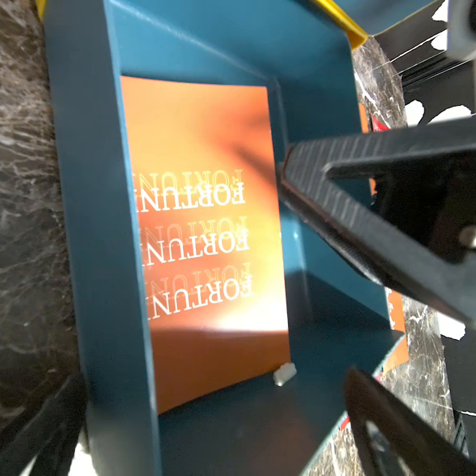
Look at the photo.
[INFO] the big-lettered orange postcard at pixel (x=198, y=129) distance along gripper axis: 8 centimetres
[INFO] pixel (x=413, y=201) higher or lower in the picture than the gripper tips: higher
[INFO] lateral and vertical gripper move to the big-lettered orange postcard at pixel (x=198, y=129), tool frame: left 1 centimetre and up 7 centimetres
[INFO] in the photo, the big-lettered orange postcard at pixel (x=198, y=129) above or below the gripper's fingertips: above
